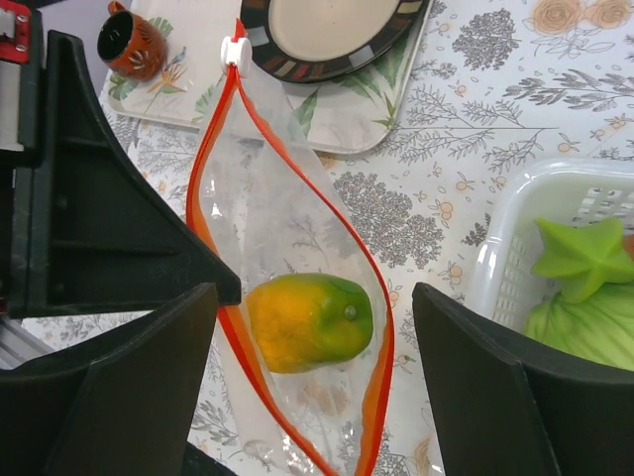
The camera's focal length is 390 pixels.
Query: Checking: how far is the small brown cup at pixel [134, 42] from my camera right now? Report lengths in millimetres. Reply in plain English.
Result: Looks like 495 mm.
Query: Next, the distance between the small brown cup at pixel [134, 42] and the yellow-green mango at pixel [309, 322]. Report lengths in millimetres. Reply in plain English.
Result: About 480 mm apart.
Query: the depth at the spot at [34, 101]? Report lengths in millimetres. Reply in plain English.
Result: It's roughly 122 mm from the lens.
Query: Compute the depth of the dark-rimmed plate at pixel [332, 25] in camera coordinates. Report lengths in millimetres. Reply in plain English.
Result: Depth: 426 mm.
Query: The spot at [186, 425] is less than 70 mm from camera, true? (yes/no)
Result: no
